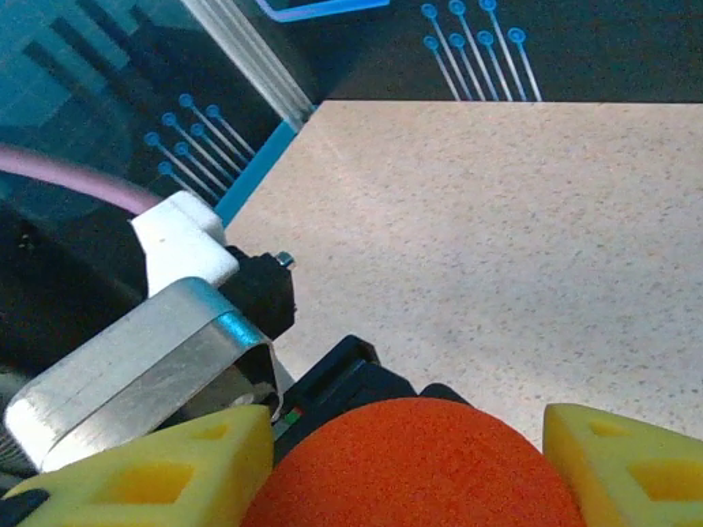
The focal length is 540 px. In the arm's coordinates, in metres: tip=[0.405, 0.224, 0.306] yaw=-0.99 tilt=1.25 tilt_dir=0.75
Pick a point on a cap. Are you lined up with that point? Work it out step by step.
Cap: at (413, 447)
Where the gripper would land, going straight down: (407, 432)
Gap right in the image ≈ 0.008 m
Gap up in the image ≈ -0.009 m
Image right, in the arm's axes = (cos(yaw), sin(yaw)) = (cos(-0.99), sin(-0.99)) = (0.549, -0.836)
Image up, in the arm's axes = (-sin(yaw), cos(yaw)) = (0.836, 0.549)
Move = gap right × image right + gap up × image up = 0.008 × (0.549, -0.836) + (-0.009) × (0.836, 0.549) = (-0.003, -0.012) m
Goal = tip + move = (0.405, 0.224) + (-0.003, -0.012) = (0.402, 0.212) m
Distance to move = √((-0.003)² + (-0.012)²) = 0.012 m
Lined up (within 0.02 m)? 0.012 < 0.02, so yes
